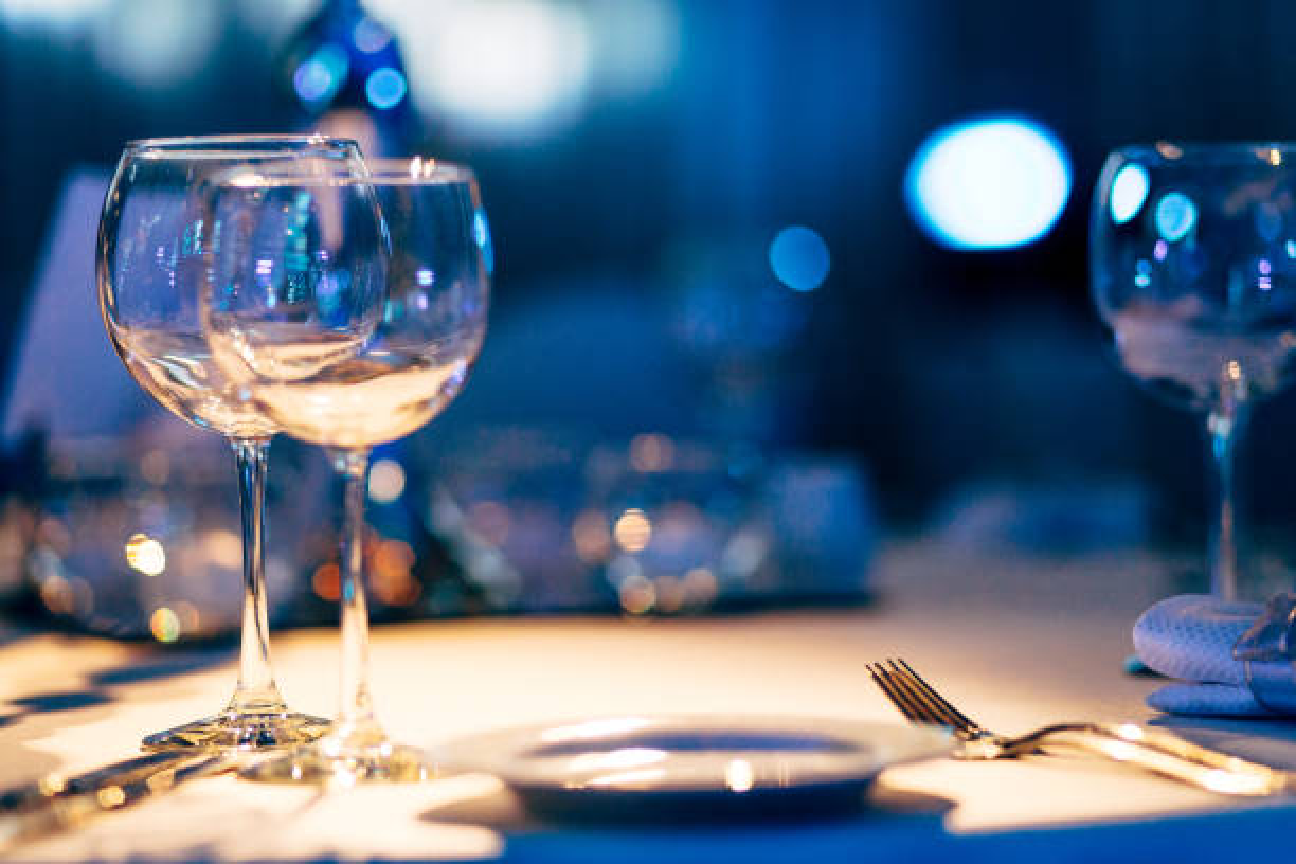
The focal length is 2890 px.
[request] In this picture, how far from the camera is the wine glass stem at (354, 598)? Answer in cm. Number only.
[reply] 93.7
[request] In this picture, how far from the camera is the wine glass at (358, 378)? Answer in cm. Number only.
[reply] 95.5
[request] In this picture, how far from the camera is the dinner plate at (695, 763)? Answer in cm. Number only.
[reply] 92.1
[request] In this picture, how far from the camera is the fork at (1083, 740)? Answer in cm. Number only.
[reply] 95.8
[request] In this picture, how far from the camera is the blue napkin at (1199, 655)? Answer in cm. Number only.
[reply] 106.1
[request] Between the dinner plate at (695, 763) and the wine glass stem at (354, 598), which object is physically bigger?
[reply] dinner plate
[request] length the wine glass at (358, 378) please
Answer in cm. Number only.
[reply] 20.3
